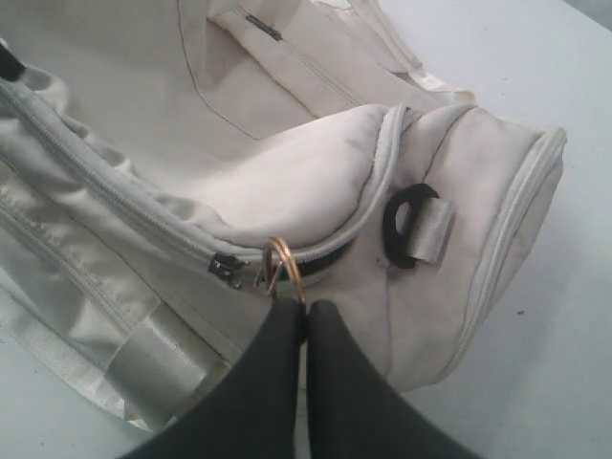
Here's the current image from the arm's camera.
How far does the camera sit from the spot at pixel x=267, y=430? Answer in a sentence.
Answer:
The spot at pixel x=267, y=430 is at a depth of 0.06 meters.
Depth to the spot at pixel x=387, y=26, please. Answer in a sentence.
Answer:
From the viewpoint of this photo, the spot at pixel x=387, y=26 is 0.54 meters away.
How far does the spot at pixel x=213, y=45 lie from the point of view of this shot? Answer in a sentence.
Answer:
The spot at pixel x=213, y=45 appears at a camera distance of 0.44 meters.
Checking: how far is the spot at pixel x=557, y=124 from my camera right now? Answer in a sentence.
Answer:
The depth of the spot at pixel x=557, y=124 is 0.54 meters.
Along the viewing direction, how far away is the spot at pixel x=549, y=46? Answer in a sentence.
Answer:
The camera is separated from the spot at pixel x=549, y=46 by 0.59 meters.
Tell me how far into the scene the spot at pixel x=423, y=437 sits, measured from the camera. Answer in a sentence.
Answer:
The spot at pixel x=423, y=437 lies at roughly 0.07 meters from the camera.
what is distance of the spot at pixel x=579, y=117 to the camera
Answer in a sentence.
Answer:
The depth of the spot at pixel x=579, y=117 is 0.55 meters.
